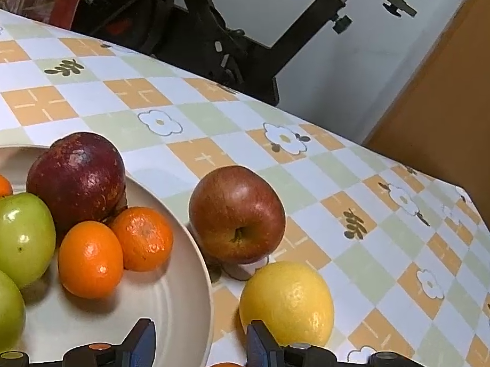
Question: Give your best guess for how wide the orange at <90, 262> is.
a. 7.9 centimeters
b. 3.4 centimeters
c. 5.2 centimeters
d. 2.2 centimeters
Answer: b.

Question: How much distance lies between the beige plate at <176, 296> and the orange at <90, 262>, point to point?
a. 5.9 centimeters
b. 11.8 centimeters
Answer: a.

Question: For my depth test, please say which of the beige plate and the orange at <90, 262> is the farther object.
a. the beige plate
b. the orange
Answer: a.

